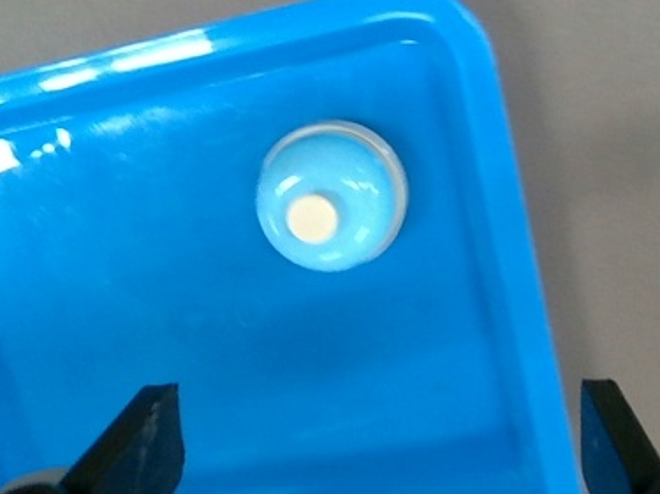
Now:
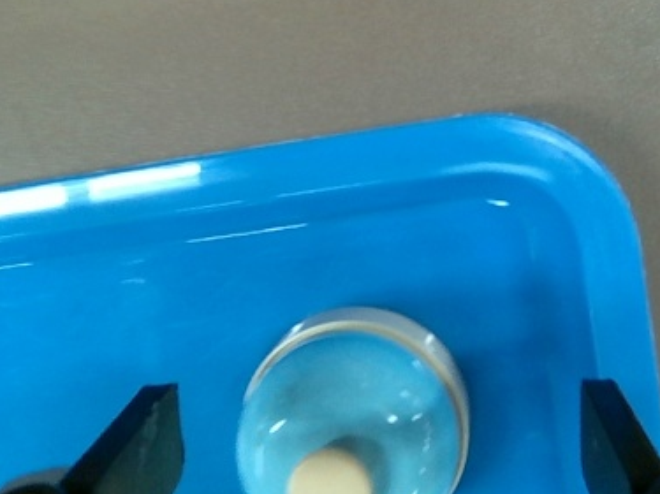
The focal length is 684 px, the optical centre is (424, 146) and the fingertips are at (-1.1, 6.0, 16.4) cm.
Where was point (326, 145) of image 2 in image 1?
[291, 8]
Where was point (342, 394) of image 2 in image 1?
[318, 167]
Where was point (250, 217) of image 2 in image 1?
[250, 65]
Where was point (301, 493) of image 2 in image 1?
[294, 219]
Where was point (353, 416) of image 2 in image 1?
[325, 179]
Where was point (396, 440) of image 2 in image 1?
[351, 194]
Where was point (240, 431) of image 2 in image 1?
[256, 193]
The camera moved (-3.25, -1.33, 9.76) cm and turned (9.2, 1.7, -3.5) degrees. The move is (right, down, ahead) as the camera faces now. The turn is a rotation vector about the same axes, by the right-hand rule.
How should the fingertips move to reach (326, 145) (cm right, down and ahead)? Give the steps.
Same point in image 1: (291, 8)
Lens distortion: small
Corrected for the turn = (291, 8) rotated by (-9.2, -1.7, 3.5) degrees = (278, 111)
Parallax in x = 278 - 326 = -48 px
Pixels from centre = 278 - 424 = -146 px
Depth = (focal length · move right - pixels from centre · move ahead) / parallax = (684 · (-3.25) - (-146) · 9.76) / (-48) = (-2223 - (-1424.96)) / (-48) = -798.04 / (-48) = 16.6 cm
Right of the camera = (x - centre x) · depth / focal length = (326 - 424) · 16.6 / 684 = -2.4 cm
Down from the camera = (y - centre y) · depth / focal length = (145 - 146) · 16.6 / 684 = 0.0 cm
Offset = (right, down, depth) - fingertips = (-2.4, 0.0, 16.6) - (-1.1, 6.0, 16.4) = (-1.3, -6.0, 0.2) cm
Between the fingers? no
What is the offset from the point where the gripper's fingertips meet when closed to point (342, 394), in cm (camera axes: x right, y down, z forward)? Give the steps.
Same point in image 1: (318, 167)
Lens distortion: small
Corrected for the turn = (318, 167) rotated by (-9.2, -1.7, 3.5) degrees = (291, 271)
Parallax in y = 271 - 394 = -123 px
Pixels from centre = 271 - 146 = 125 px
Depth = (focal length · move down - pixels from centre · move ahead) / parallax = (684 · (-1.33) - 125 · 9.76) / (-123) = (-909.72 - 1220) / (-123) = -2129.72 / (-123) = 17.3 cm
Right of the camera = (x - centre x) · depth / focal length = (342 - 424) · 17.3 / 684 = -2.1 cm
Down from the camera = (y - centre y) · depth / focal length = (394 - 146) · 17.3 / 684 = 6.3 cm
Offset = (right, down, depth) - fingertips = (-2.1, 6.3, 17.3) - (-1.1, 6.0, 16.4) = (-1.0, 0.3, 0.9) cm
Between the fingers? maybe
